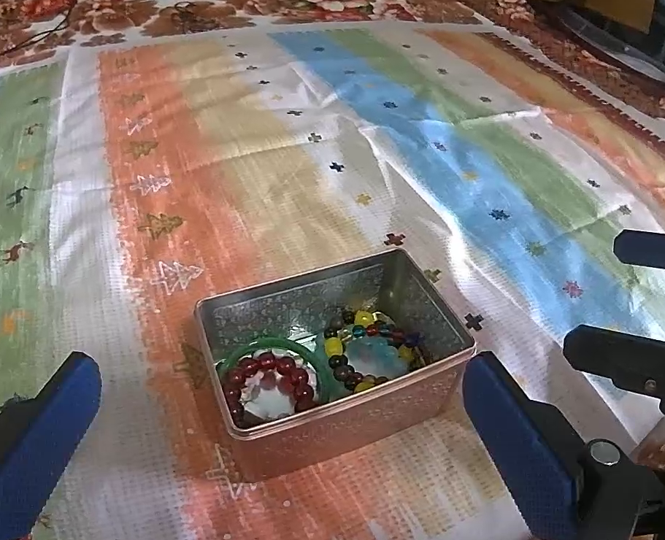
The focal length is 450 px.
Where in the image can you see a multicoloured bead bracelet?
(336, 344)

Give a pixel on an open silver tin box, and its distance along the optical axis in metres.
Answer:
(345, 430), 0.230 metres

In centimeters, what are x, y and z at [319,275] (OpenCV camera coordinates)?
(-0.8, 0.3, 27.4)

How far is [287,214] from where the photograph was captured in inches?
16.01

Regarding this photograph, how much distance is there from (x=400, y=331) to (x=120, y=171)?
32.8 cm

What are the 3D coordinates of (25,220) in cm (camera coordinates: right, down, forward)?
(-29.0, -4.3, 35.3)

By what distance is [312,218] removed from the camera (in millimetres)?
408

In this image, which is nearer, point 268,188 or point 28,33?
point 268,188

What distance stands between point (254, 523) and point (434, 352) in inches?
5.87

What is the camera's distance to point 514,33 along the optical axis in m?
0.975

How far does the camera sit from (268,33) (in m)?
0.747

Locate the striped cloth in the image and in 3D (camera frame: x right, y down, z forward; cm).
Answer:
(200,130), at (-15.3, -16.2, 49.1)

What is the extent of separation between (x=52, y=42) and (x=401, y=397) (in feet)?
2.857

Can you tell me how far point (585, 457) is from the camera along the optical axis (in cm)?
7.1

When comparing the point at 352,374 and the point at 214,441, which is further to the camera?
the point at 352,374

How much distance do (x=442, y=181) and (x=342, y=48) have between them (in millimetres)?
405

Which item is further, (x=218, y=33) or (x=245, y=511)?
(x=218, y=33)

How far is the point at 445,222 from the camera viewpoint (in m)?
0.409

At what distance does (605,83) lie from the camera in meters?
0.825

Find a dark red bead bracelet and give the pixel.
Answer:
(266,359)

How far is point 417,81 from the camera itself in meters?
0.662
